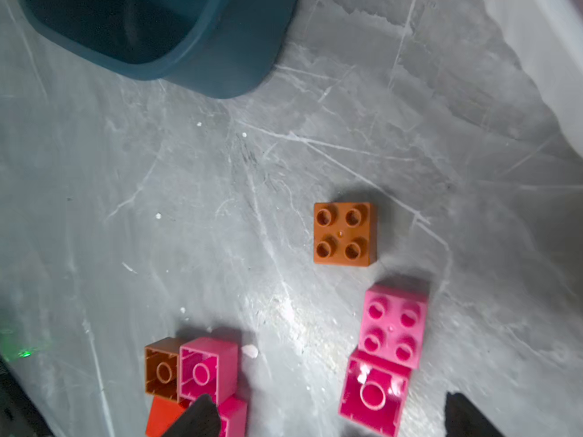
### what side of the dark teal container at [194, 33] is the gripper on, horizontally speaking, in this image?
right

### So in this shot, is the dark teal container at [194, 33] right or left of the pink brick at [393, 309]?
left

### Image-space vertical direction needed to move the pink brick at [393, 309] onto the dark teal container at [194, 33]: up or down?
up

